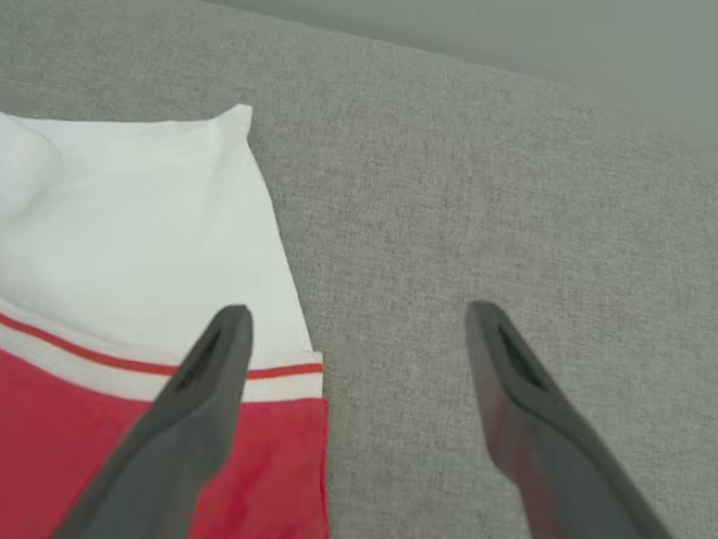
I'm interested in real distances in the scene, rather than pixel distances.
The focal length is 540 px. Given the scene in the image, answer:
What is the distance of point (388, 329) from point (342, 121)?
4.29 inches

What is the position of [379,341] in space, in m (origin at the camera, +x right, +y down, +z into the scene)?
(0.008, 0.031, 0.229)

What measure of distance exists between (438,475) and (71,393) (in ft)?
0.480

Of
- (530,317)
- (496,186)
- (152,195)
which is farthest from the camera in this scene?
(496,186)

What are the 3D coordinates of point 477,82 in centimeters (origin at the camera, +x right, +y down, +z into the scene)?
(6.6, -10.6, 30.8)

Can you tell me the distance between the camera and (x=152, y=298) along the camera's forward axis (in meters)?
0.212

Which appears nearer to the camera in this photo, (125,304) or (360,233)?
(125,304)

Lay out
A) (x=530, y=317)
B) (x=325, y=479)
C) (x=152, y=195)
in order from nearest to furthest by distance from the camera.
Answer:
(x=325, y=479), (x=152, y=195), (x=530, y=317)

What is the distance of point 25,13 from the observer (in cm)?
25.2

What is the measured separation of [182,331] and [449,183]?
0.147 meters

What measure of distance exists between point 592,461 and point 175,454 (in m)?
0.055

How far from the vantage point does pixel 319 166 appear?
10.02 inches

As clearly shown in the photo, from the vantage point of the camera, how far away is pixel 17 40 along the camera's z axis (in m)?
0.243

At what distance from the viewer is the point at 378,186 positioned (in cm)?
25.8

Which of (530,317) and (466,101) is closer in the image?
(530,317)

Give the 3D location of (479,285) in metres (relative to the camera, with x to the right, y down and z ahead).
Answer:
(0.055, 0.008, 0.252)

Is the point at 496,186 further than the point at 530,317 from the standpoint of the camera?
Yes

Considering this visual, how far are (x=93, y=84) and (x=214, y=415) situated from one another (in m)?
0.218

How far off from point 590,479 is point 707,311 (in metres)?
0.270

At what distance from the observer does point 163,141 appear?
0.237 meters

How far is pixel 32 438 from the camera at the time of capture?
18.8 centimetres

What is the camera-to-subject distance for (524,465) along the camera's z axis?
7.8 cm

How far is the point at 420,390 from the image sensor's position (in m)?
0.226
